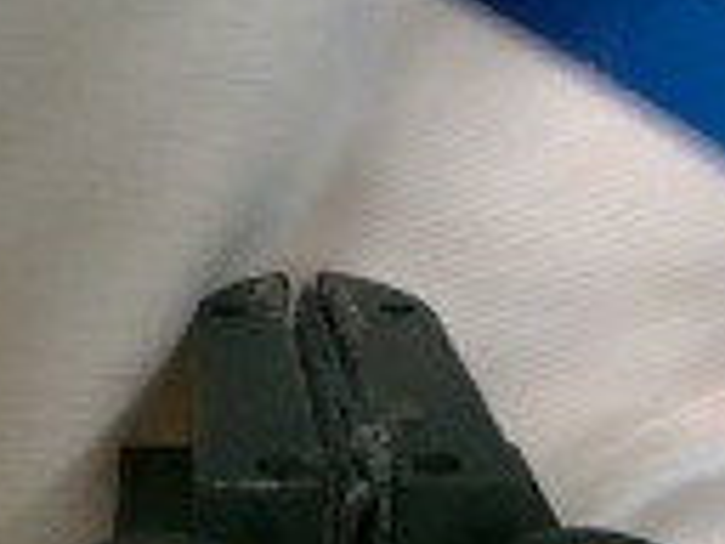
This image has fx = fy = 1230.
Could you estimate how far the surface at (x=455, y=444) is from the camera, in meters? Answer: 0.080
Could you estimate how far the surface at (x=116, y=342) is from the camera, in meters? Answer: 0.105
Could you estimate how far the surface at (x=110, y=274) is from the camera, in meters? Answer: 0.106
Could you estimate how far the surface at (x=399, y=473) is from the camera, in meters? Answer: 0.077
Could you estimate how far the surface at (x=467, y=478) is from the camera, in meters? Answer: 0.077
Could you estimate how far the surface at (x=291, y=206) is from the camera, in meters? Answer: 0.115
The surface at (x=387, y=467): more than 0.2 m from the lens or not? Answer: no
